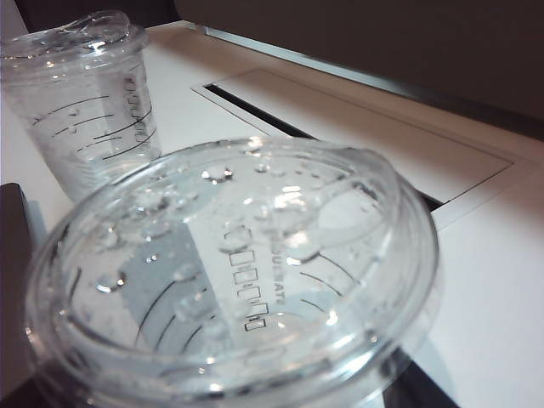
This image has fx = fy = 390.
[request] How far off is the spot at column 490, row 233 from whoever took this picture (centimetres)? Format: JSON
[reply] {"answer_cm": 23.5}
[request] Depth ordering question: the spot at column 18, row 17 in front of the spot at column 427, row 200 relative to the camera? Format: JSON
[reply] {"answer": false}
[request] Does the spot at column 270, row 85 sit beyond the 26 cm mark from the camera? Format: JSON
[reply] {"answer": true}
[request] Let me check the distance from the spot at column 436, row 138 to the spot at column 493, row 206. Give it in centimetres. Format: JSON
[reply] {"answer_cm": 10.1}
